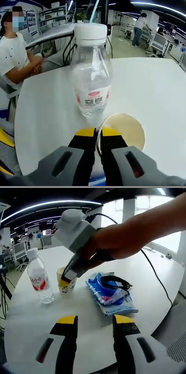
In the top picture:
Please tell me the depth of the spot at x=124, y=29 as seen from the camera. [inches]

approximately 118.3 in

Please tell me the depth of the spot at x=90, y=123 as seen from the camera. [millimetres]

approximately 177 mm

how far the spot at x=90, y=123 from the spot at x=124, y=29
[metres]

approximately 4.592 m

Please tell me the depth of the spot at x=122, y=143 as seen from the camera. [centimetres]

approximately 6.3 cm

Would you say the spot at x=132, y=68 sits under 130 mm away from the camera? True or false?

false

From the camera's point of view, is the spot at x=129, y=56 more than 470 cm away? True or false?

false

